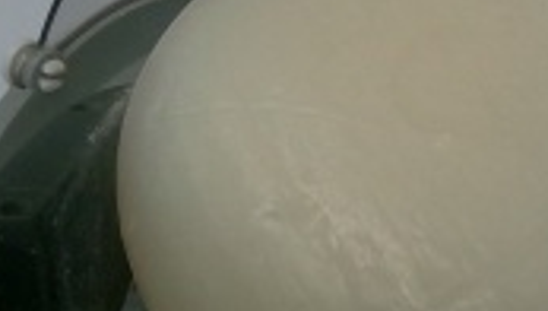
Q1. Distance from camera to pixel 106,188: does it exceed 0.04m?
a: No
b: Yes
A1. b: Yes

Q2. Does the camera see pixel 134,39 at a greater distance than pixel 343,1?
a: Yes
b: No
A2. a: Yes

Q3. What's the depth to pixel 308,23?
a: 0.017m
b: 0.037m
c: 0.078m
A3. c: 0.078m

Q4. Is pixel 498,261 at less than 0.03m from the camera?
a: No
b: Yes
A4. a: No

